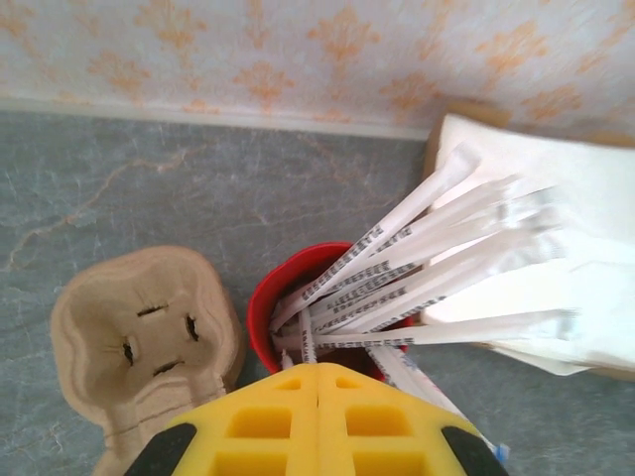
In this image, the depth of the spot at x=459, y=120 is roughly 36.7 centimetres.
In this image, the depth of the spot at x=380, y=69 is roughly 35.5 centimetres.
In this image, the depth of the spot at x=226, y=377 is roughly 24.4 centimetres.
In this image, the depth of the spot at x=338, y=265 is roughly 25.4 centimetres.
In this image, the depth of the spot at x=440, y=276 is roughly 19.7 centimetres.
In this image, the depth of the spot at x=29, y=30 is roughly 33.4 centimetres.
